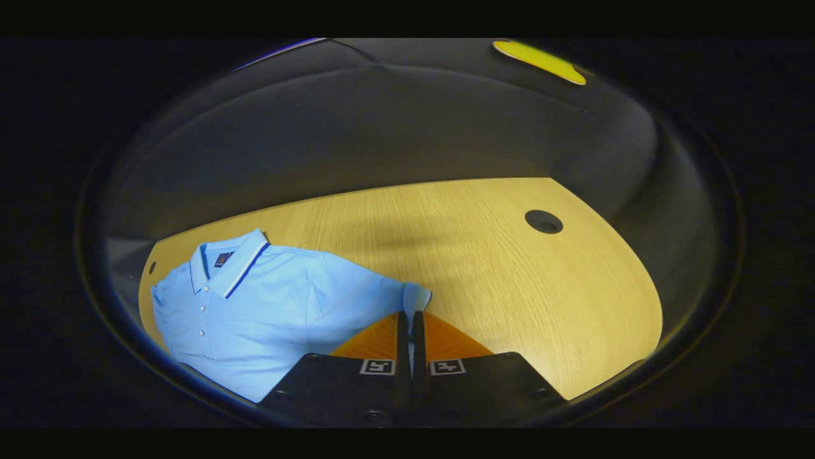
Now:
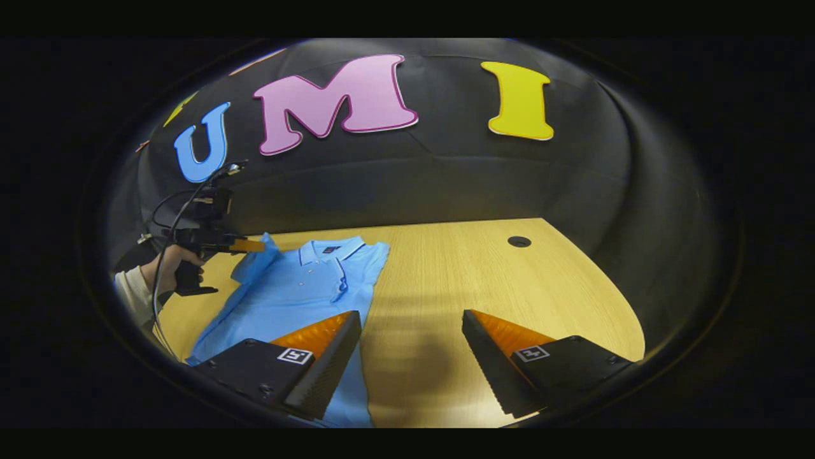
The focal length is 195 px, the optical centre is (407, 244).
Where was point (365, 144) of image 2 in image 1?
out of view
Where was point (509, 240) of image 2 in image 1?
[527, 217]
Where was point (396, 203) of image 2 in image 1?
[329, 156]
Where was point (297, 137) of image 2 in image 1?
out of view
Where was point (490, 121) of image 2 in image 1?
out of view
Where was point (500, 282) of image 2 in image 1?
[544, 317]
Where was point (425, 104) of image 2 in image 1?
out of view
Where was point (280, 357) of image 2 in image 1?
on the gripper
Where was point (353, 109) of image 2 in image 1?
out of view
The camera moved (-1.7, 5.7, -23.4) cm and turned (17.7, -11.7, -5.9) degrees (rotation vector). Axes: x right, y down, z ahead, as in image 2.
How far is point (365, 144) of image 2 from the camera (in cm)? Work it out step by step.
Same point in image 1: out of view, so can't triangulate
Estimated depth ≈ 36.4 cm
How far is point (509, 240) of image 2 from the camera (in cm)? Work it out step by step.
Same point in image 1: (527, 217)
Lens distortion: too large to triangulate
Estimated depth ≈ 43.4 cm
